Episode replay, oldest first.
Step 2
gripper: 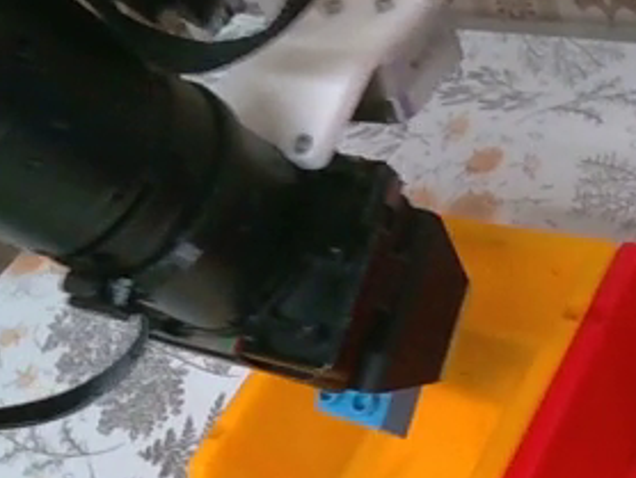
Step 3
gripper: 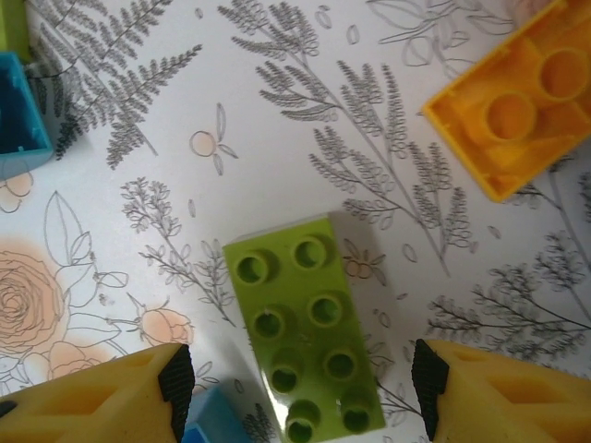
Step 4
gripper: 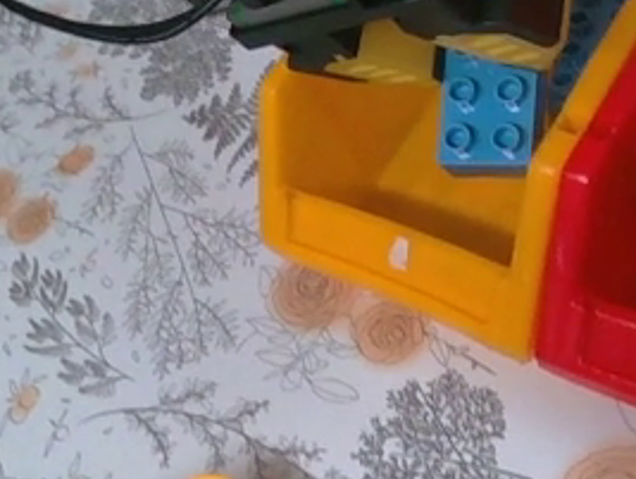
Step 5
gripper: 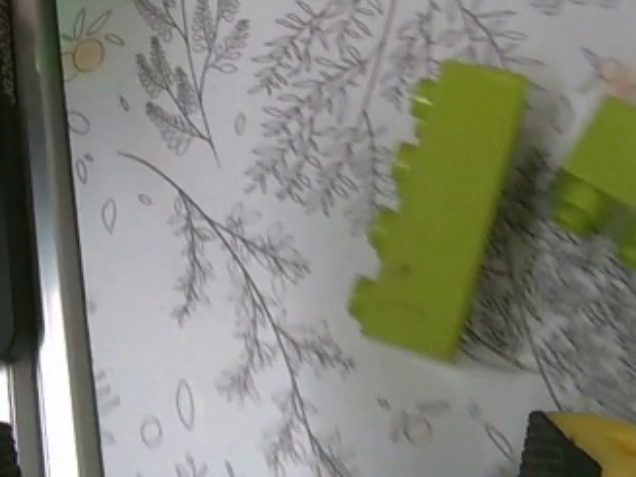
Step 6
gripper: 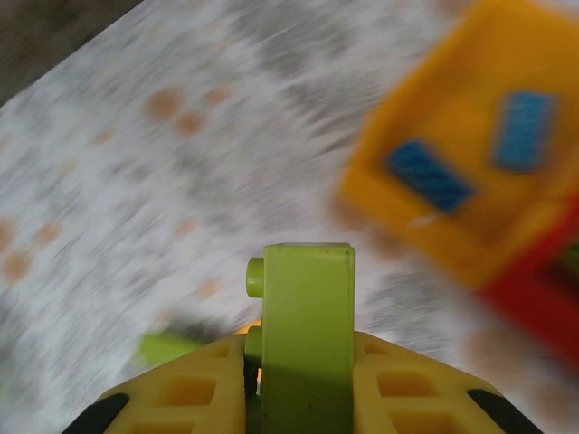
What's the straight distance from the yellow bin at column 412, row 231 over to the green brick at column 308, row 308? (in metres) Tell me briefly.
They're about 0.189 m apart.

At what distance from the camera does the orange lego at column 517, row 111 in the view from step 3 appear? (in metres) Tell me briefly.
That's 0.090 m.

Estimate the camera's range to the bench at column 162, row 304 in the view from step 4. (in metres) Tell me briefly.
0.407 m.

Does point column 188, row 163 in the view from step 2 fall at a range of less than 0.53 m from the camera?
Yes.

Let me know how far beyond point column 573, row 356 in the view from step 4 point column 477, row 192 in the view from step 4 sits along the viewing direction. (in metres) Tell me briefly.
0.087 m behind.

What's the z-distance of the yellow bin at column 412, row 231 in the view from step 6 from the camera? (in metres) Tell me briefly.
Around 0.244 m.

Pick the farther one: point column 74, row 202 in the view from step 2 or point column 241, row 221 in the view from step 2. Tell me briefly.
Point column 241, row 221 in the view from step 2 is farther.

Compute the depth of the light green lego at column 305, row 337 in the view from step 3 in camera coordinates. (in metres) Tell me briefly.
Depth: 0.100 m.

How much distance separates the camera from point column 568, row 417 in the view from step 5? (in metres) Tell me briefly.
Roughly 0.091 m.

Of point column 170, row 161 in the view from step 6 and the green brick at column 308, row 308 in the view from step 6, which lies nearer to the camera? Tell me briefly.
The green brick at column 308, row 308 in the view from step 6 is in front.

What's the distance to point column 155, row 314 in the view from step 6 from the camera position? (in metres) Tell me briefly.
Close to 0.282 m.

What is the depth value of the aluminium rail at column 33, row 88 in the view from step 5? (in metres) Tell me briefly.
Its depth is about 0.222 m.

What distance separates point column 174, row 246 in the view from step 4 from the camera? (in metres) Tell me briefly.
The depth is 0.424 m.

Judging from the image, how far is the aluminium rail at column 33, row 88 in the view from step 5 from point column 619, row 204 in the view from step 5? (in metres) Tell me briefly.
Estimated: 0.165 m.

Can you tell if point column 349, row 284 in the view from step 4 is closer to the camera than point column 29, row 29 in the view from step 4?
Yes.

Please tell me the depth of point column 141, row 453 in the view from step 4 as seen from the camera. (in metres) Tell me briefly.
Roughly 0.369 m from the viewpoint.

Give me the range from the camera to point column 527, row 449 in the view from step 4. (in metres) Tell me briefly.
0.309 m, roughly.

